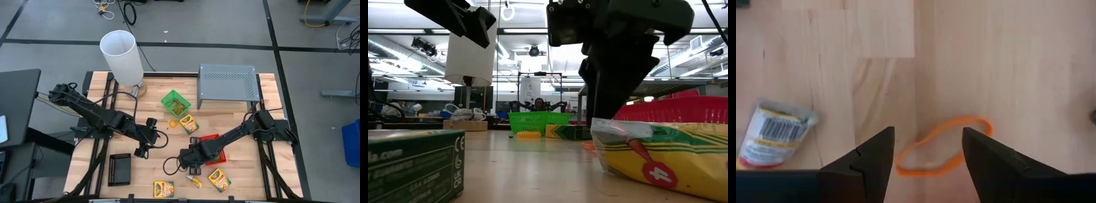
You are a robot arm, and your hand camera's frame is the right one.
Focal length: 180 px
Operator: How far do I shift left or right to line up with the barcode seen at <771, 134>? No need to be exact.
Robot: Left by 9 centimeters.
